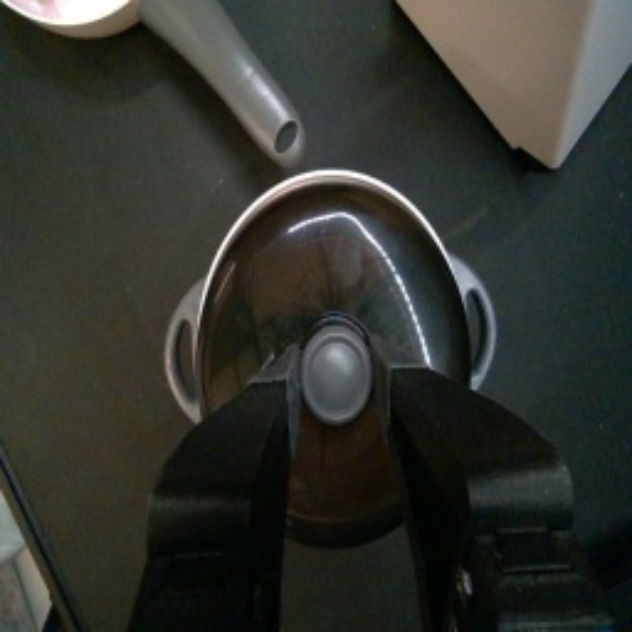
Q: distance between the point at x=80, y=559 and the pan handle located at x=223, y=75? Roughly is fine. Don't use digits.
twenty-two centimetres
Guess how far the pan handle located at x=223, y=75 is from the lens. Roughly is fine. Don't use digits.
nineteen centimetres
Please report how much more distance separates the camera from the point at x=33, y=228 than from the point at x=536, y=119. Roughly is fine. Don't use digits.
four centimetres
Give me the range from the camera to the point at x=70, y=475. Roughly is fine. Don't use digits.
twenty-three centimetres
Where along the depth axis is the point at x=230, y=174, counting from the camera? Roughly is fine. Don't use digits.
twenty-two centimetres
